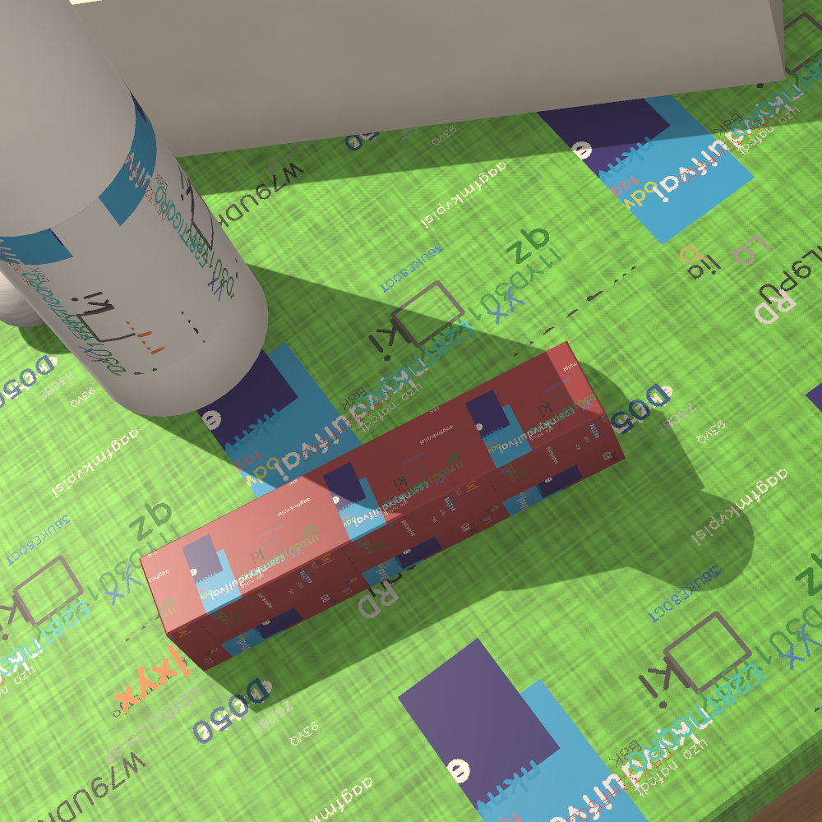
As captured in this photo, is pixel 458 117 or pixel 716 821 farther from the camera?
pixel 458 117

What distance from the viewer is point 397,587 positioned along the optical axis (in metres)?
0.851

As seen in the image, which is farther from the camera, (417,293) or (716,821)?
(417,293)

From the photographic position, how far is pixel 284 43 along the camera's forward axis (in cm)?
91.1

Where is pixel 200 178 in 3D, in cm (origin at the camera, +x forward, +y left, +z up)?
(98.6, 10.3, 11.3)

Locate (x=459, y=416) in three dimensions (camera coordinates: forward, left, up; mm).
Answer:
(830, -20, -2)

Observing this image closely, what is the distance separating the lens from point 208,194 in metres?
0.980

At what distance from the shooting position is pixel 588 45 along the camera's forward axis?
901mm

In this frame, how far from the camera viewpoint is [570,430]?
813mm

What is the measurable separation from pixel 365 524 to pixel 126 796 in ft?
0.504

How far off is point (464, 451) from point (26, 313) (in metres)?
0.244

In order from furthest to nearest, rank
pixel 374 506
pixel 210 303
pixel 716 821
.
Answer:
pixel 210 303, pixel 374 506, pixel 716 821

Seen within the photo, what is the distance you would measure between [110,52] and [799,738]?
0.435 meters

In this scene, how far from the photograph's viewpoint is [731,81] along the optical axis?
0.918m

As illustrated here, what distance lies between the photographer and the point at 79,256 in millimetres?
811

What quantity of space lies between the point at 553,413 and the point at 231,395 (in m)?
0.173

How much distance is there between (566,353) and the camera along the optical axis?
0.830 metres
